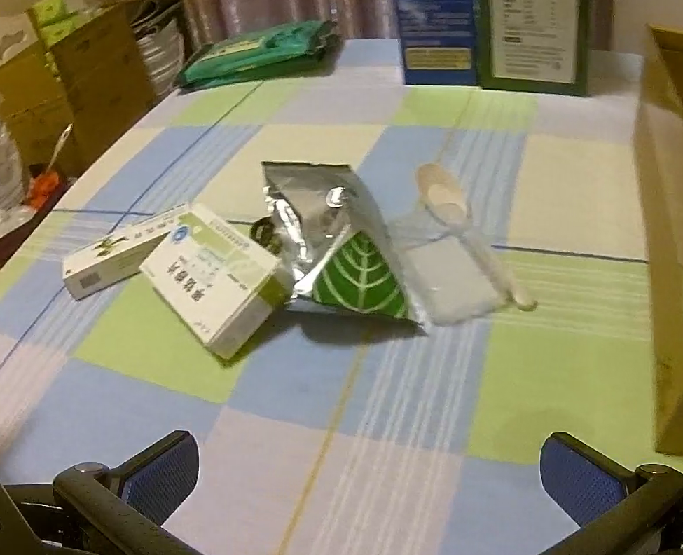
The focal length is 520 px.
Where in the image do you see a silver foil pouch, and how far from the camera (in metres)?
(333, 247), 0.338 metres

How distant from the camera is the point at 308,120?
575 millimetres

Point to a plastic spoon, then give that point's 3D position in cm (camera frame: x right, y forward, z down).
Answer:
[463,226], at (9.2, 39.3, -3.9)

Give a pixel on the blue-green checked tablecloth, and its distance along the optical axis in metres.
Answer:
(372, 387), 0.304 metres

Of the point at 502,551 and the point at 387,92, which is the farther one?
the point at 387,92

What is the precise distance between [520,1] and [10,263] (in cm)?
60.6

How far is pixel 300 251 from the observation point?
0.378m

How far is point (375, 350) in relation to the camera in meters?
0.325

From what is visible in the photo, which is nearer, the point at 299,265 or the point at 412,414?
the point at 412,414

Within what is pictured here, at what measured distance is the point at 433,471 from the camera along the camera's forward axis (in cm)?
25.6

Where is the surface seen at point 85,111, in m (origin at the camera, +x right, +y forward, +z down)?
(-0.643, 1.165, -0.422)

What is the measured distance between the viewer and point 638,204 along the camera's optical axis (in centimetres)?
38.4

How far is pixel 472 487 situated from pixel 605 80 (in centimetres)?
53.8

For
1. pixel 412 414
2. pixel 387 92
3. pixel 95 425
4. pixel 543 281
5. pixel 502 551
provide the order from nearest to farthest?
pixel 502 551 < pixel 412 414 < pixel 95 425 < pixel 543 281 < pixel 387 92

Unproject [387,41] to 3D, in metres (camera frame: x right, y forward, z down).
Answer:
(0.065, 0.736, -0.356)

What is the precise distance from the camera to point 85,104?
1166mm

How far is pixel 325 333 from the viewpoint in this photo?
341 mm

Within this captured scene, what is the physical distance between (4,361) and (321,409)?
0.283m

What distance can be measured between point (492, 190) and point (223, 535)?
0.333 m

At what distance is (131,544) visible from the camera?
0.210ft
